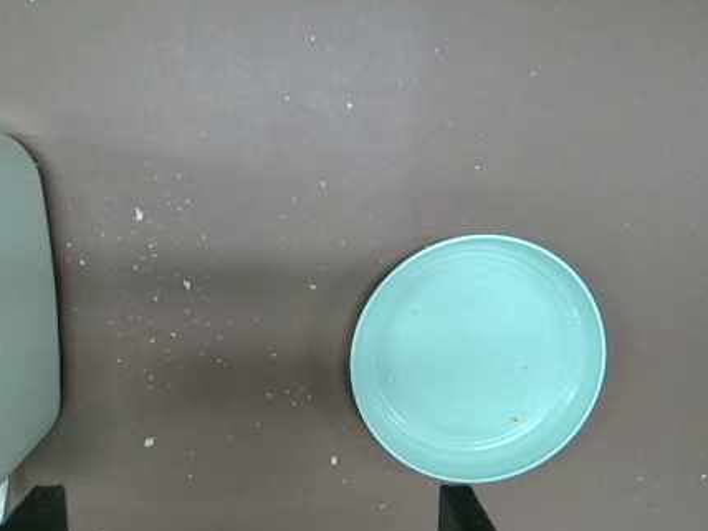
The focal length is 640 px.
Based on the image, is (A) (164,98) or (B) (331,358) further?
(B) (331,358)

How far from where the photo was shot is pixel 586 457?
554mm

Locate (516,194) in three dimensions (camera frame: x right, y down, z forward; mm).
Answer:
(125, -56, 512)

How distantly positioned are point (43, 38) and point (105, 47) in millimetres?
46

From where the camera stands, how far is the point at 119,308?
0.490 metres

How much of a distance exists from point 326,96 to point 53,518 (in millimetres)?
394

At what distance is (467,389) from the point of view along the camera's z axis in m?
0.527

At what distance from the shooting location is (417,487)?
1.778 feet

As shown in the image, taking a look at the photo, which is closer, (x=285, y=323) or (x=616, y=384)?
(x=285, y=323)

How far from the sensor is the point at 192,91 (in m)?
0.471

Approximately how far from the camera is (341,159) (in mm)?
492

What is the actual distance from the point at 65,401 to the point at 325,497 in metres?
0.226

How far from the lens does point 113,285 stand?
1.596 ft

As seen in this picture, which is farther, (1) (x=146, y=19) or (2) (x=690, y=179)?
(2) (x=690, y=179)

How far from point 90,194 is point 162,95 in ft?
0.309

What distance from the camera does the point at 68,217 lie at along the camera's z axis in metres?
0.474

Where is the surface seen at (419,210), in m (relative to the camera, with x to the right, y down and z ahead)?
(0.050, -0.043, 0.505)

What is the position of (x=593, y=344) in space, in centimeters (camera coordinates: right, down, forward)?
(18.6, 6.2, 52.1)

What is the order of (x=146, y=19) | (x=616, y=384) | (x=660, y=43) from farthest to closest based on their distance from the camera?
1. (x=616, y=384)
2. (x=660, y=43)
3. (x=146, y=19)

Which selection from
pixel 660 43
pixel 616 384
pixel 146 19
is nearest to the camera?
pixel 146 19

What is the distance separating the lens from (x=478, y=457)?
20.96 inches

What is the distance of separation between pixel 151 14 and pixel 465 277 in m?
0.310

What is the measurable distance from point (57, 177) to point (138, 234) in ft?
0.244
